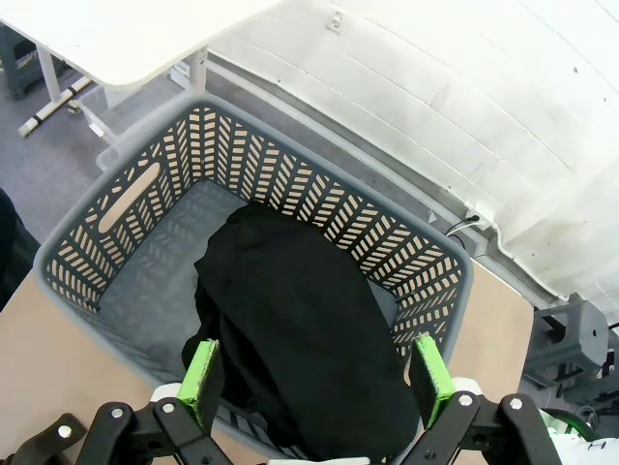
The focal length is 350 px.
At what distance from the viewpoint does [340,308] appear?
0.252m

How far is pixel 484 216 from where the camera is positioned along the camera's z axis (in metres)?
1.534

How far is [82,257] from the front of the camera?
252mm

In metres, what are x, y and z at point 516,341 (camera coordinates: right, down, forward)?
(0.297, 0.151, 0.420)

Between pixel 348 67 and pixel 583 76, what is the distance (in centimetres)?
96.6

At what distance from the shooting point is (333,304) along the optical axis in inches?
9.87

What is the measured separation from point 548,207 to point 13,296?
170.9 centimetres

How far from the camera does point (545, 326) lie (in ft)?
4.906

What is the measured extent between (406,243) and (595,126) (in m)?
1.221

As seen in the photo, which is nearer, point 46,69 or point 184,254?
point 184,254

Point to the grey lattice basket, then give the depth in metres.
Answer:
(145, 185), 0.300 metres

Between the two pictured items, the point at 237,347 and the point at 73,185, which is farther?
the point at 73,185

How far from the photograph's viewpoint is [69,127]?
4.389 feet

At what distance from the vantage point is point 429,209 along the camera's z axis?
1.640 meters

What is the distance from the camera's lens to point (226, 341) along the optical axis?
0.224 metres

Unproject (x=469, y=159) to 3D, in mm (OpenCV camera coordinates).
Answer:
(709, -332, 1400)

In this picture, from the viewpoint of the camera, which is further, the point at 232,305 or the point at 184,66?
the point at 184,66

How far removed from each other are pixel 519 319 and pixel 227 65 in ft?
5.856
